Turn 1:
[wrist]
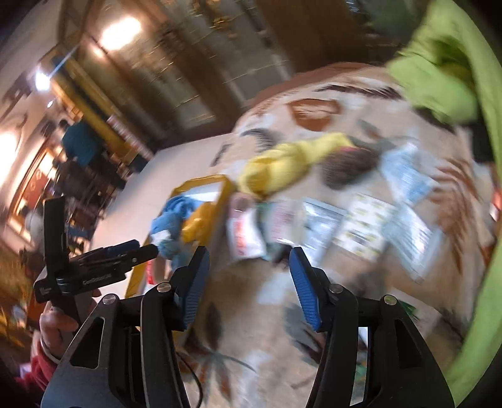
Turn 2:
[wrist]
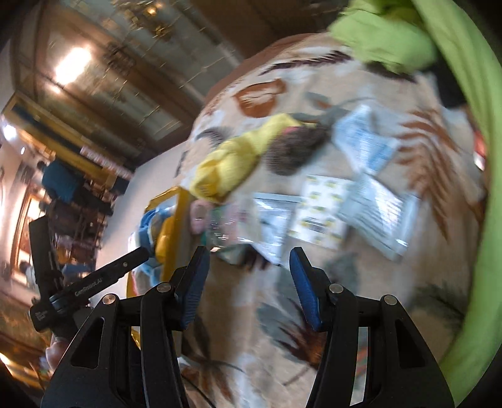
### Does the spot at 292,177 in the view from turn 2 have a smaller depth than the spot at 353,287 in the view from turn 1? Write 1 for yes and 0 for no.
0

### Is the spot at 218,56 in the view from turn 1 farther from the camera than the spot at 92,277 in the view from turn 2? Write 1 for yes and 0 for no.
1

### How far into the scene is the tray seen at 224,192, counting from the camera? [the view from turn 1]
About 312 mm

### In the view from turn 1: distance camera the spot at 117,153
About 2249 mm

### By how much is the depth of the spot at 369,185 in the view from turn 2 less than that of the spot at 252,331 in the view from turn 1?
38 mm

